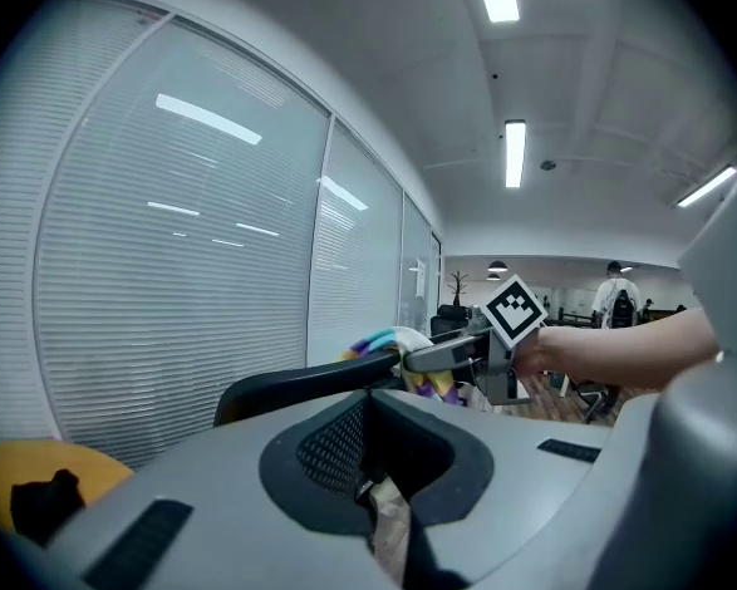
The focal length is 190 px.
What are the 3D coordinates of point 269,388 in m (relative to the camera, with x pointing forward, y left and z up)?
(0.137, 0.083, -0.078)

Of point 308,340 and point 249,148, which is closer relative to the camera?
point 249,148

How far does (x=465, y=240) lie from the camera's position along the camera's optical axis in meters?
3.30

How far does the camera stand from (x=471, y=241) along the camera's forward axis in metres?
3.25

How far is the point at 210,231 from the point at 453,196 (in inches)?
155.71

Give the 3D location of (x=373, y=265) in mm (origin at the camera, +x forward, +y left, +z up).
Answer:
(1404, -38, 221)

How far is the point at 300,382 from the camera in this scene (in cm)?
15.0

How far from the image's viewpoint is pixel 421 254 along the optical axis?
2322mm

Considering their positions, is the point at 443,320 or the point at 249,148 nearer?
the point at 249,148

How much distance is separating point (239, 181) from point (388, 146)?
1.53 metres

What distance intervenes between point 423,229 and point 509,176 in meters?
1.30

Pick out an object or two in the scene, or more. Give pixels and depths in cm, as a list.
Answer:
- clothing (384, 343): 23.9 cm

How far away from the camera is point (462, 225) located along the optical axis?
3.29 metres

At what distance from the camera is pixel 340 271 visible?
110.5cm

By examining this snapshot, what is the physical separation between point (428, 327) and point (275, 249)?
2485 millimetres

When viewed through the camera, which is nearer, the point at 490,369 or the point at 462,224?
the point at 490,369

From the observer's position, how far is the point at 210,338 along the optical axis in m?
0.54

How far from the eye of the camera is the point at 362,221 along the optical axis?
1248 mm
